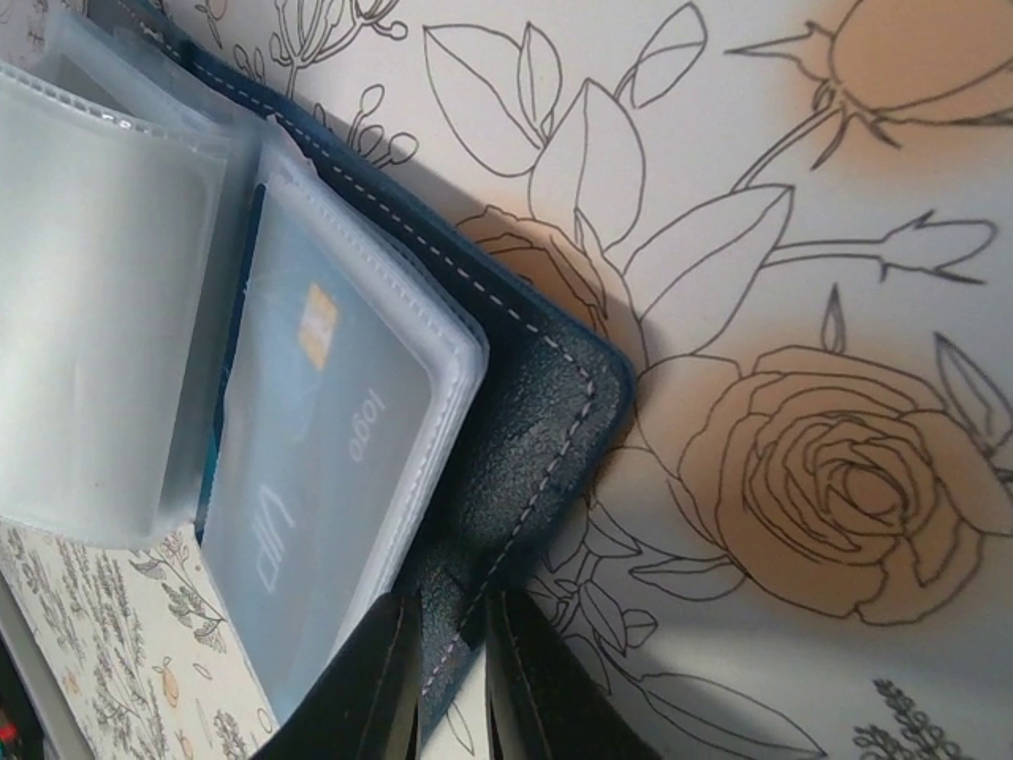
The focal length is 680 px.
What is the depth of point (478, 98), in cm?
8.5
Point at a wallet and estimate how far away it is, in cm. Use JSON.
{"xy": [551, 404], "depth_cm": 8.2}
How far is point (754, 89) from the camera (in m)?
0.062
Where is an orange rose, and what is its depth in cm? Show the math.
Position in the image: (834, 483)
Endpoints: (730, 556), (936, 393)
Size in pixels = sqrt((936 - 730)**2 + (556 - 393)**2) = 263 px
Real size ~ 2.5 cm
Distance from the camera = focal length * real size / size in pixels = 680 * 2.5 / 263 = 6.5 cm
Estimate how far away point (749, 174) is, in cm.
6.4
